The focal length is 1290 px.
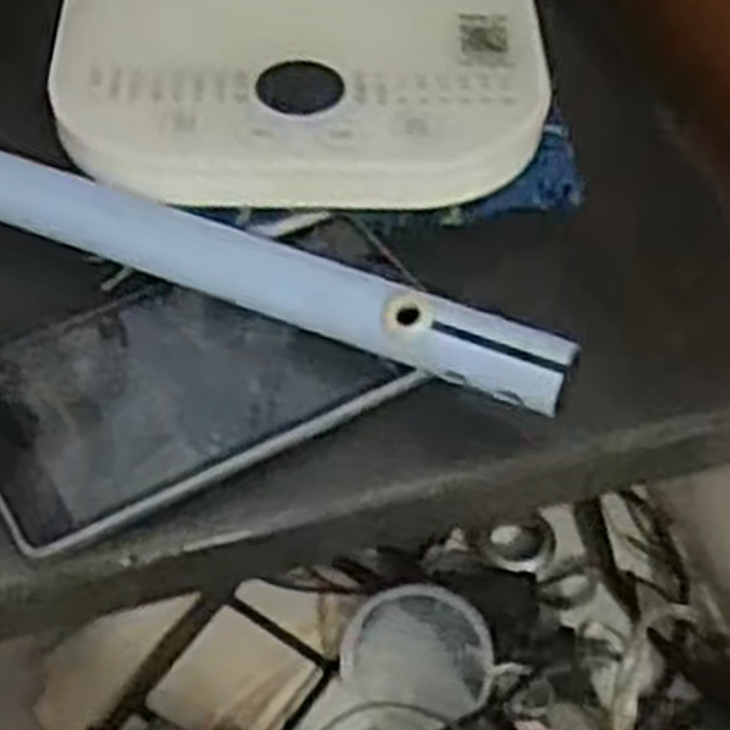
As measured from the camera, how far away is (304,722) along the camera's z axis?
0.46 metres

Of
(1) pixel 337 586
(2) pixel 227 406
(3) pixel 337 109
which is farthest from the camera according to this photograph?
(1) pixel 337 586

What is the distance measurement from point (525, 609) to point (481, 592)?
0.057ft

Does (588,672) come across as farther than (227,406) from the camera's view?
Yes

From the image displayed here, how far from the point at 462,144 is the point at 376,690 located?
0.20 metres

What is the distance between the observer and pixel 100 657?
47.1 centimetres

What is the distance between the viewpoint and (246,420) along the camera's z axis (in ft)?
1.19

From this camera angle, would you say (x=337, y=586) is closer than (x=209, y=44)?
No

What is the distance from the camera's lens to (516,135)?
414 mm

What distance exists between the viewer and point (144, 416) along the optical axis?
362mm

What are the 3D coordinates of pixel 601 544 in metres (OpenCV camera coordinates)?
(0.093, 0.071, 0.511)

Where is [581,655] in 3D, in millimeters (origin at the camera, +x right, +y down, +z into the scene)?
(81, 109, 488)

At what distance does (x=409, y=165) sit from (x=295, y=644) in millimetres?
187

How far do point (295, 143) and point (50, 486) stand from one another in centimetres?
13.2

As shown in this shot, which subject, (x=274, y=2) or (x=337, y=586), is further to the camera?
(x=337, y=586)

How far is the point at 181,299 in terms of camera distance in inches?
15.53

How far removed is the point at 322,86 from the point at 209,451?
13.3 centimetres

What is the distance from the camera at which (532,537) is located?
519mm

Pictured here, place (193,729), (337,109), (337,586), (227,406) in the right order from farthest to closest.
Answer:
(337,586)
(193,729)
(337,109)
(227,406)

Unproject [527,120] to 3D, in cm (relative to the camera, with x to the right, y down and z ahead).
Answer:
(5.2, -7.9, 41.5)

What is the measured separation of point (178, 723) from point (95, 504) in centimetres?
13.9

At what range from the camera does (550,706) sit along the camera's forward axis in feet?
1.55

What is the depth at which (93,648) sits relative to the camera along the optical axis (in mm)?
472
